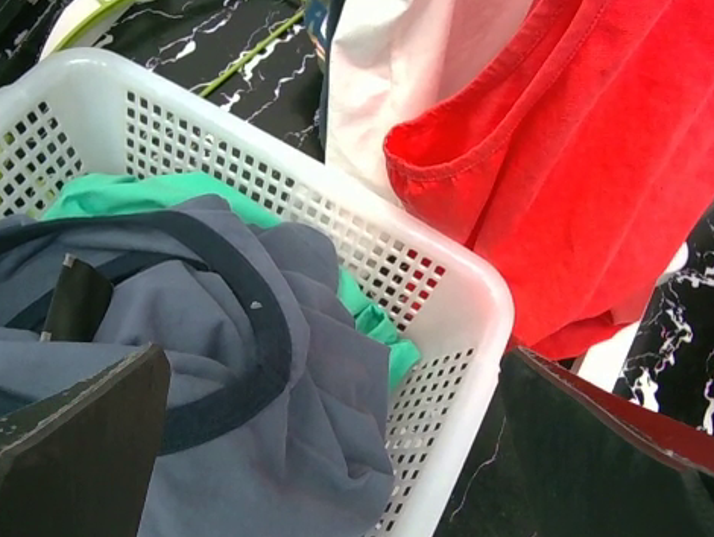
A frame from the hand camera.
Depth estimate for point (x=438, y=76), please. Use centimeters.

32.4 centimeters

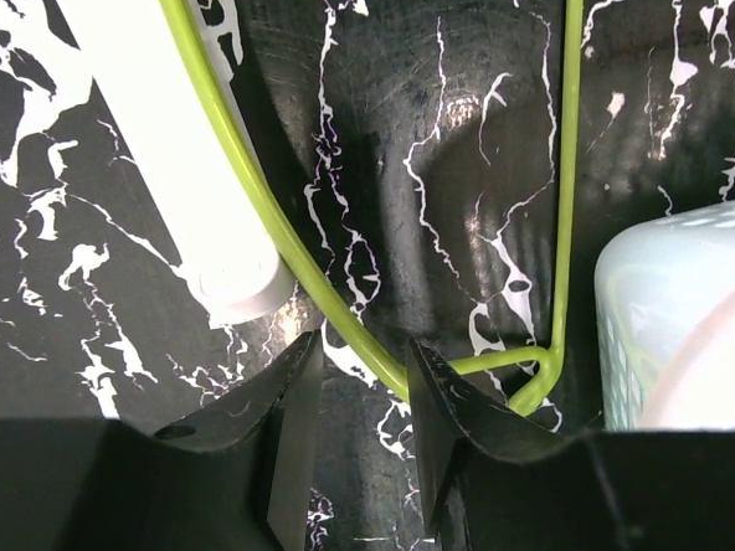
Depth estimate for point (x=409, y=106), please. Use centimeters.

15.0 centimeters

